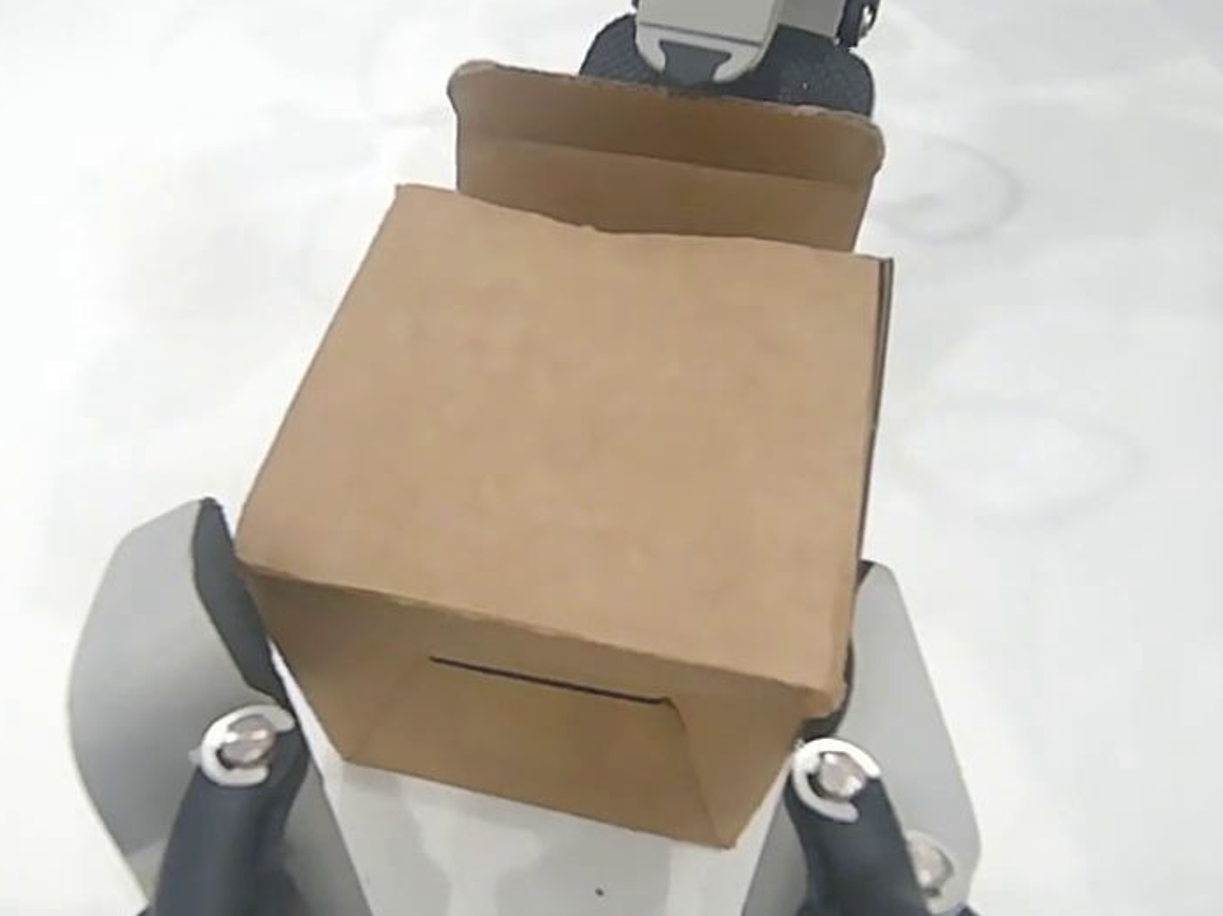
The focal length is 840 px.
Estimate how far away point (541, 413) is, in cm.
11.6
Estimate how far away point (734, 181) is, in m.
0.132
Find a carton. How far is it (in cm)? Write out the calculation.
Position in the image: (574, 423)
Endpoints: (290, 411), (865, 491)
Size in the image = √((865 − 290)² + (491 − 411)²) = 581 px
Actual size ≈ 8.0 cm
Distance from the camera = focal length × actual size ÷ size in the image = 840 × 8.0 ÷ 581 = 11.6 cm
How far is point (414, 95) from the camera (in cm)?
31.6
